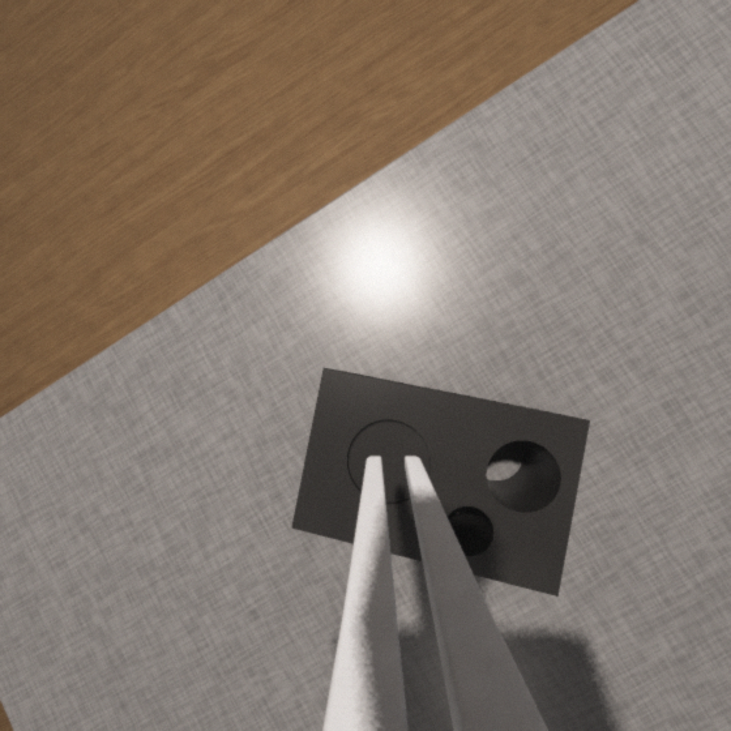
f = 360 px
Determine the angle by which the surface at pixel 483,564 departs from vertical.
90°
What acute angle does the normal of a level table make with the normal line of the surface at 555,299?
0°
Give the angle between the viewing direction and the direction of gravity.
7°
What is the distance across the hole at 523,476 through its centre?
3cm
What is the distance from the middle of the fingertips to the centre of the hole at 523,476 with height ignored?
6cm
